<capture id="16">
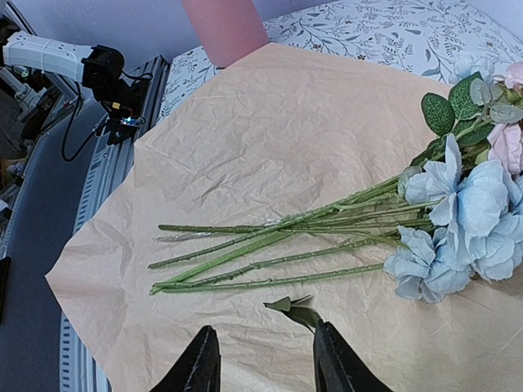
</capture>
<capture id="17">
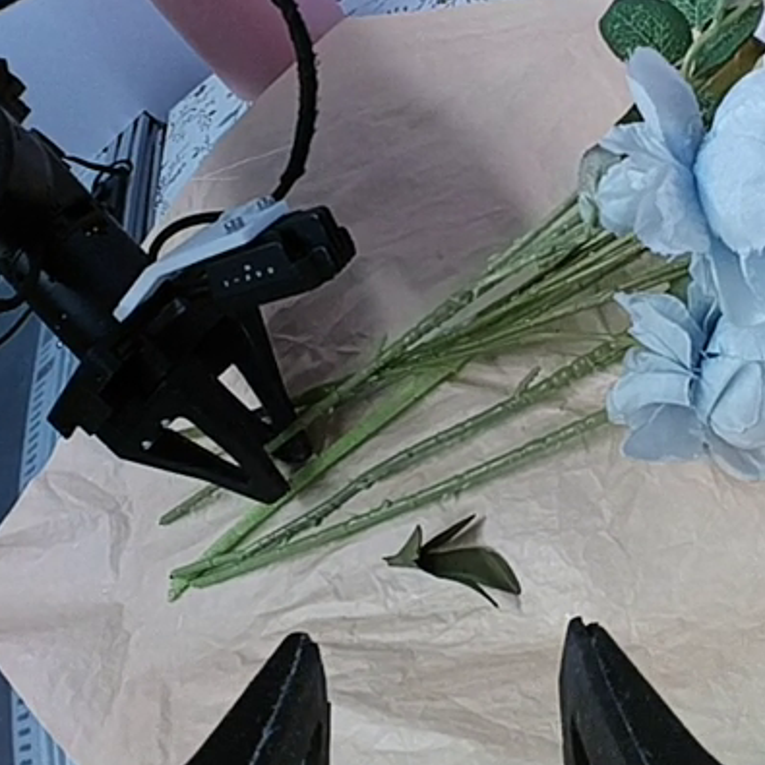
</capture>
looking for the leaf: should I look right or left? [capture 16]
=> right
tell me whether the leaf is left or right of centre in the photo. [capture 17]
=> right
